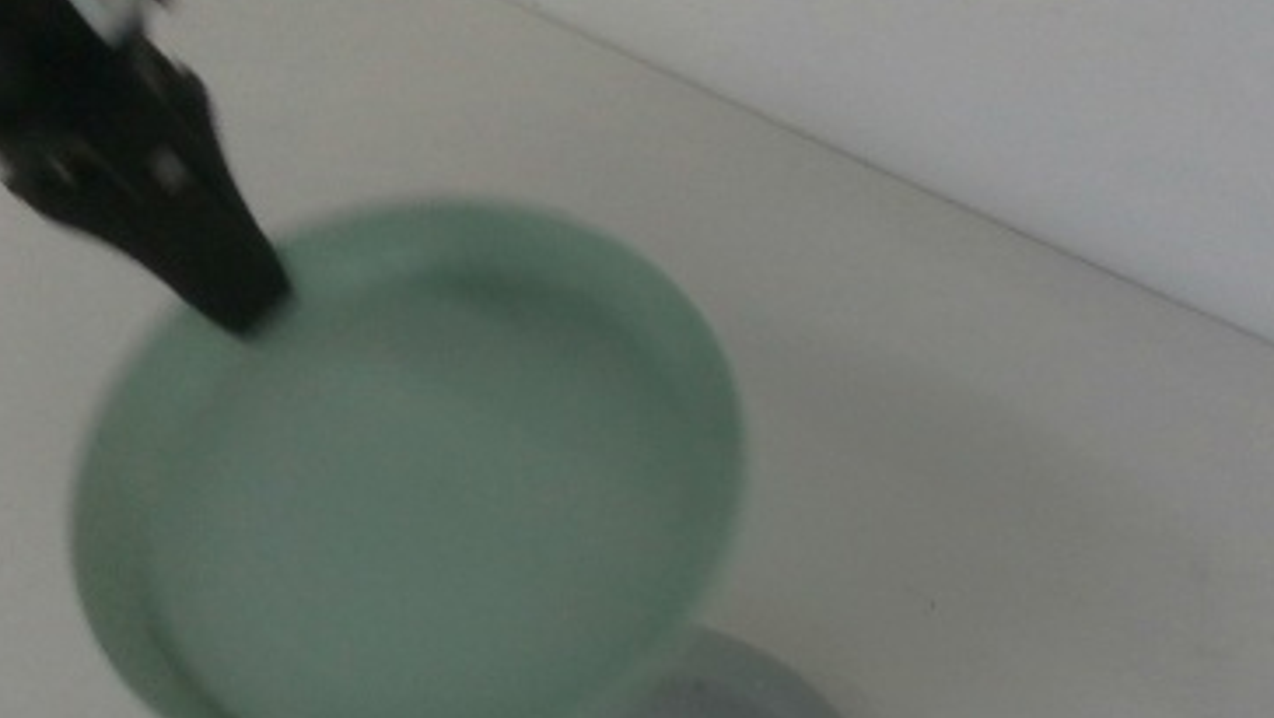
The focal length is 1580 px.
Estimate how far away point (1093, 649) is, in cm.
57.8
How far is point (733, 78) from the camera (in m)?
0.79
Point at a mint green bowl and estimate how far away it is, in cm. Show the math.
Position in the image: (407, 492)
Edge pixels: (131, 686), (698, 319)
Apparent size = sqrt((698 - 131)**2 + (686 - 319)**2) = 675 px
True size ~ 18.1 cm
Depth = focal length * true size / apparent size = 1580 * 18.1 / 675 = 42.4 cm
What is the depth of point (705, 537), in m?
0.43
